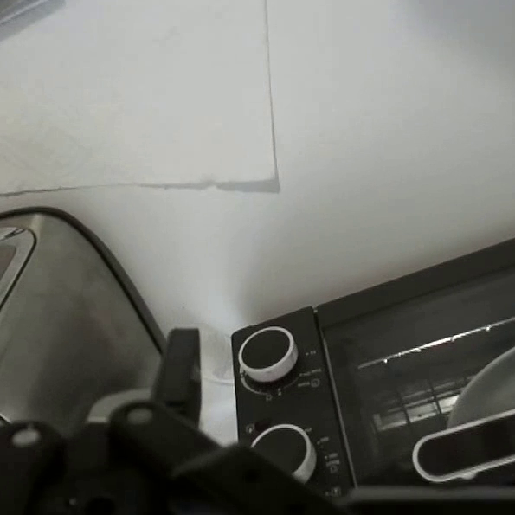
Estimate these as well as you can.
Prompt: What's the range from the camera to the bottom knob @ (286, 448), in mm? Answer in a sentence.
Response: The camera is separated from the bottom knob @ (286, 448) by 386 mm.

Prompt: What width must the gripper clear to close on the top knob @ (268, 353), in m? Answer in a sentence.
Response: A grasp on the top knob @ (268, 353) requires a jaw opening of about 0.041 m.

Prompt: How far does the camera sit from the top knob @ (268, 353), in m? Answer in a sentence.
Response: In camera coordinates, the top knob @ (268, 353) has a depth of 0.449 m.

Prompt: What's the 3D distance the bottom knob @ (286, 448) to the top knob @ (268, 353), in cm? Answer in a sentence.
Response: The segment joining the bottom knob @ (286, 448) and the top knob @ (268, 353) has a length of 8.1 cm.

